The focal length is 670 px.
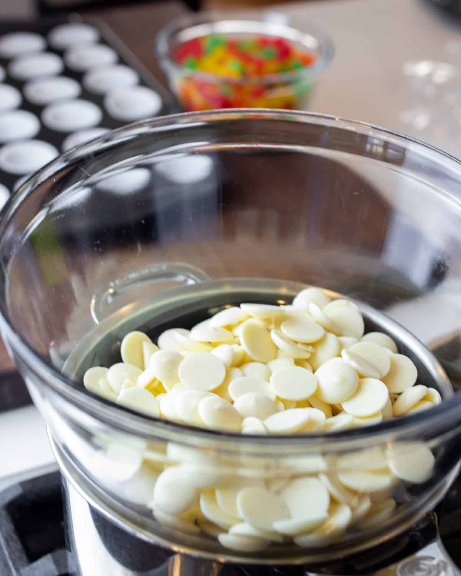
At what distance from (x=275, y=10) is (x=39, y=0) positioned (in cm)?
85

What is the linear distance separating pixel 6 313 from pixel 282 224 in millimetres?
277

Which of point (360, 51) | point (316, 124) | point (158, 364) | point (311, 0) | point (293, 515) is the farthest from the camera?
point (311, 0)

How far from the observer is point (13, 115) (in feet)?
3.12

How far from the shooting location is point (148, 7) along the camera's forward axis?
127cm

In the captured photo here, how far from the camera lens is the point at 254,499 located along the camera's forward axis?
0.33 m

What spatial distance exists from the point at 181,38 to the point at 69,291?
76 centimetres

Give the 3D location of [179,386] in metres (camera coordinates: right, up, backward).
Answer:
(-0.03, -0.06, -0.41)

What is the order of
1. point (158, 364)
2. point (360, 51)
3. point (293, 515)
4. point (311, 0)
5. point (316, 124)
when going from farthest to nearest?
1. point (311, 0)
2. point (360, 51)
3. point (316, 124)
4. point (158, 364)
5. point (293, 515)

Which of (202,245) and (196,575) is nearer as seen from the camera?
(196,575)

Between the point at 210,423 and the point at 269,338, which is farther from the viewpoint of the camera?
the point at 269,338

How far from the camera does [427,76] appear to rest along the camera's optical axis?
1.13m

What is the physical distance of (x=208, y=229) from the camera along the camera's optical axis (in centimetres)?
55

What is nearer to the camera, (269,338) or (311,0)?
(269,338)

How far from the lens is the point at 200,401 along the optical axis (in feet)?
1.26

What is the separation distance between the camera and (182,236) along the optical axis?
0.54 metres

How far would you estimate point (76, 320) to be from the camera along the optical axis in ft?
1.56

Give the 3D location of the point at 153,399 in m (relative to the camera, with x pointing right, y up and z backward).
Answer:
(-0.05, -0.07, -0.40)

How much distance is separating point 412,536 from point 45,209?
0.30 meters

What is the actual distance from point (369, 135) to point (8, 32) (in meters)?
0.89

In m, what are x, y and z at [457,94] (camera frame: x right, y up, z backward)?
(0.38, 0.32, -1.11)

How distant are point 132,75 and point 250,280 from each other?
0.62 metres

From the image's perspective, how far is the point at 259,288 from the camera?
21.1 inches
